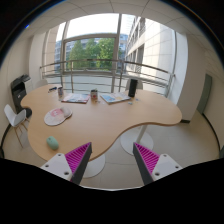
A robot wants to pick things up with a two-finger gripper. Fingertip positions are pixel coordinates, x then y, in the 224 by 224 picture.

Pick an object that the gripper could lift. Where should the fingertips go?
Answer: [[48, 147], [57, 139]]

